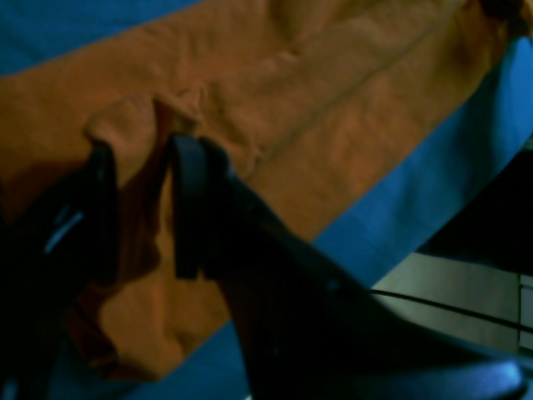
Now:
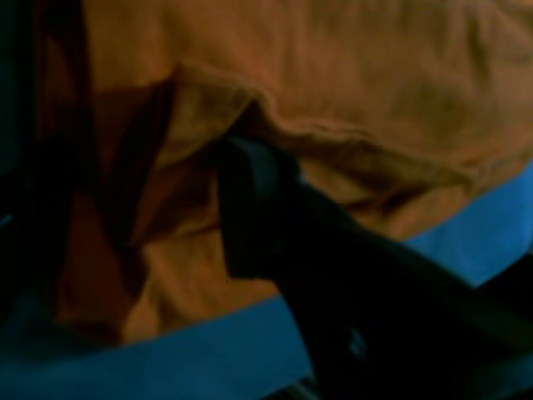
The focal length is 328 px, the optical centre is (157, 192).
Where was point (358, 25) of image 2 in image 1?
[268, 34]
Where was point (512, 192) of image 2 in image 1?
[464, 111]
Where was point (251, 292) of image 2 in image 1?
hidden
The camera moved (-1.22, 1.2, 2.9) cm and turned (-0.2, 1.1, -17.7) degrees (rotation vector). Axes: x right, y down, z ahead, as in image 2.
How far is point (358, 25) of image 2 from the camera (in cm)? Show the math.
In image 1: (268, 34)
Lens distortion: small
With the camera's turn undone = (268, 34) rotated by (0.2, -1.1, 17.7) degrees = (304, 74)
Parallax in x = 304 − 358 = -54 px
Pixels from centre = 304 − 157 = 147 px
Depth = (focal length × move right − pixels from centre × move ahead) / parallax = (328 × (-1.22) − 147 × 2.9) / (-54) = (-400.16 − 426.3) / (-54) = -826.46 / (-54) = 15.3 cm
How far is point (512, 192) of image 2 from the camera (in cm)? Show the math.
In image 1: (464, 111)
Lens distortion: too large to triangulate
Depth ≈ 24.3 cm
